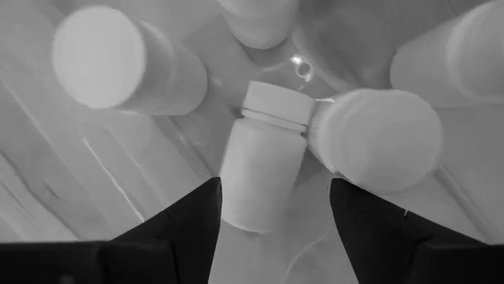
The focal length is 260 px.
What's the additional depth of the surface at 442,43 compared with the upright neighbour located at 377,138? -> 0.022 m
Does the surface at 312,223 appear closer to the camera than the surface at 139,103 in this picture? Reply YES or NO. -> NO
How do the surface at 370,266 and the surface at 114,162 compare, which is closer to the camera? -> the surface at 370,266
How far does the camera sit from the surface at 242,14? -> 0.112 m
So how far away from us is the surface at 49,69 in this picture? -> 0.167 m
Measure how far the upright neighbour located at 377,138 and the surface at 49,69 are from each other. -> 0.200 m
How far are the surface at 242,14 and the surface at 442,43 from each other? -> 0.084 m
